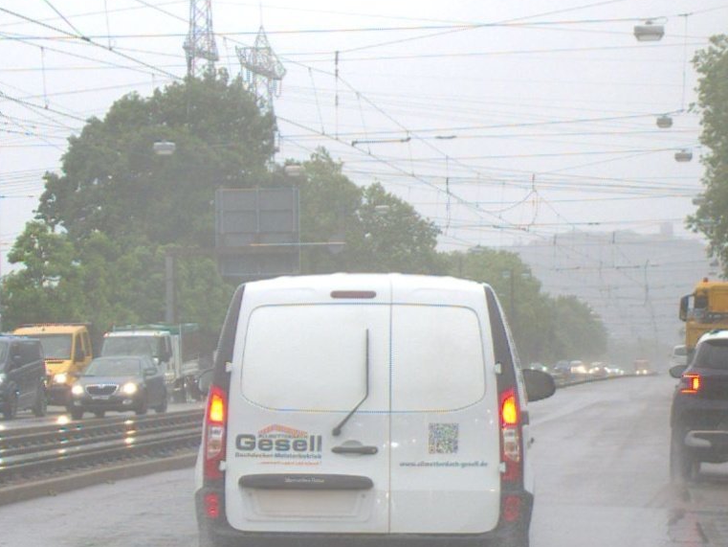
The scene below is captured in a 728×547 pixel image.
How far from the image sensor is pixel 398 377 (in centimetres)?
1626

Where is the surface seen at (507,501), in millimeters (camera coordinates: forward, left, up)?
(16247, -711, -1119)

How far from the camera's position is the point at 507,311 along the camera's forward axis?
1639cm

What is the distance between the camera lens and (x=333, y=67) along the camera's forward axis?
16.2 m

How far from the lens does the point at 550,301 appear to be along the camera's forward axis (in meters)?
16.3

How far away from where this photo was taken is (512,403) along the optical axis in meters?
16.3

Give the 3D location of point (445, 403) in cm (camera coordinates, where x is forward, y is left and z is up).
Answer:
(1624, -40, -64)

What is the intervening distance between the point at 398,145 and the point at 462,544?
1987mm

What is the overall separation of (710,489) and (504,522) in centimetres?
1764

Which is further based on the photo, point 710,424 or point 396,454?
point 710,424

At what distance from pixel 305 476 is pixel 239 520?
0.40 meters

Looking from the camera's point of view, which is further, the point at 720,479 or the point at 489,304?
the point at 720,479

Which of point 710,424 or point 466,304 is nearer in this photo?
point 466,304

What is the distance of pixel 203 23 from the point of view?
16.5m

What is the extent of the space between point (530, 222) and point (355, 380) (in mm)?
1159

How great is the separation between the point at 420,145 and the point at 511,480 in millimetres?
1705

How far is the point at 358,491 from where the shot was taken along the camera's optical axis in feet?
53.0

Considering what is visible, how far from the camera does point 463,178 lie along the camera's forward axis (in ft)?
53.3

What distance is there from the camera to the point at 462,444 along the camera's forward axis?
53.3ft

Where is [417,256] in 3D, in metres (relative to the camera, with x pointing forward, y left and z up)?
(16.23, -0.26, 0.09)

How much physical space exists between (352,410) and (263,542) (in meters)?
0.79
